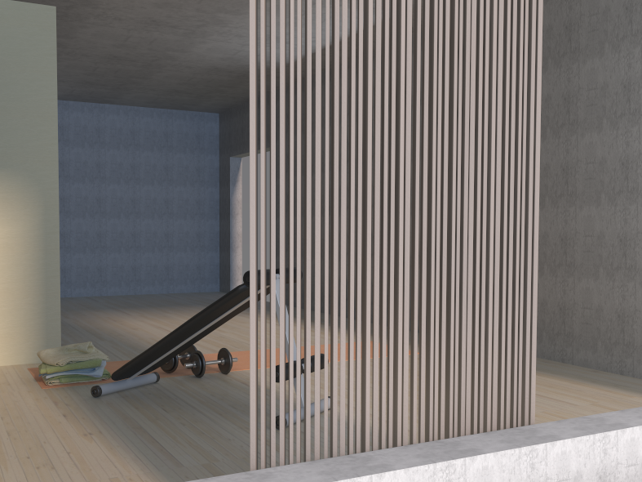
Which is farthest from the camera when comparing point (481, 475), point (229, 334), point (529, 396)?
point (229, 334)

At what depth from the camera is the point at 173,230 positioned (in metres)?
11.0

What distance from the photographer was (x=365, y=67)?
88.8 inches

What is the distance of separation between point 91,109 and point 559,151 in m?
7.24

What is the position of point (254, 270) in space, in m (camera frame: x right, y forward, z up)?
(-0.19, 2.04, -0.08)

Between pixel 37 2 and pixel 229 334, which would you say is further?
pixel 229 334

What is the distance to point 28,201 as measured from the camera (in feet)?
16.6

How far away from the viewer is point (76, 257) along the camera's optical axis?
1027 centimetres

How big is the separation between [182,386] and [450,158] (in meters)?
2.58

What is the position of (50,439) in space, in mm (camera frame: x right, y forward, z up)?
(-1224, 3218, -893)

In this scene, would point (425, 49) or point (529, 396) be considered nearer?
point (425, 49)

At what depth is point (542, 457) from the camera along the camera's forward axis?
90.9 inches

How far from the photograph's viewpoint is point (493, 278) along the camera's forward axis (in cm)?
249

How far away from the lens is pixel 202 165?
11.2m

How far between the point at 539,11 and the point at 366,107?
0.79 meters

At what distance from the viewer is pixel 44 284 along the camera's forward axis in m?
5.11

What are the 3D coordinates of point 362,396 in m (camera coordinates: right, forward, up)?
(0.13, 2.27, -0.49)

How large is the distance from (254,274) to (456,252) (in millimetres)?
730

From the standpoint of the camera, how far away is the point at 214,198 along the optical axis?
1126 cm

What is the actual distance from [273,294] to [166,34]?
5.32m

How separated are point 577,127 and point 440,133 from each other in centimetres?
314

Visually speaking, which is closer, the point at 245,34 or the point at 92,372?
the point at 92,372

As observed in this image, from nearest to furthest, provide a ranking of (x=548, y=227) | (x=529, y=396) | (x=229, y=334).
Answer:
(x=529, y=396)
(x=548, y=227)
(x=229, y=334)
